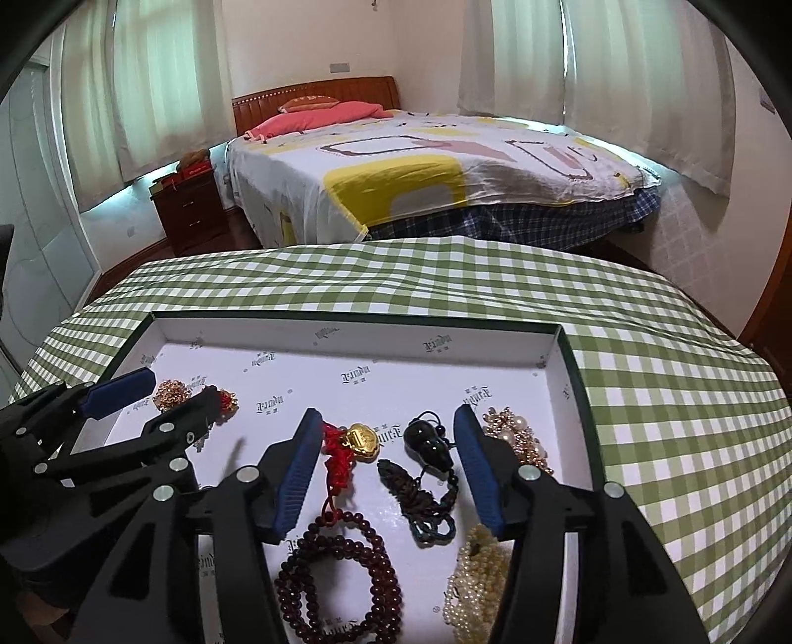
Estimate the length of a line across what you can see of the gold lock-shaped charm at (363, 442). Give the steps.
True span ~ 2.1 cm
Edges: (349, 427), (376, 456)
Span in pixels = sqrt((376 - 349)**2 + (456 - 427)**2) = 40 px
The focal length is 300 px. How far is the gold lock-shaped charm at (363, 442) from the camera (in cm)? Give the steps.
Distance from the camera = focal length * true span / span in pixels = 300 * 2.1 / 40 = 15.8 cm
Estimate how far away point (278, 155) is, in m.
0.528
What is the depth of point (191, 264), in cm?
40.7
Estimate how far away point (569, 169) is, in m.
0.595
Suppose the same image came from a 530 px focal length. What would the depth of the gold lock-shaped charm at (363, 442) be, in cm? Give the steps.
Distance from the camera = focal length * true span / span in pixels = 530 * 2.1 / 40 = 27.8 cm
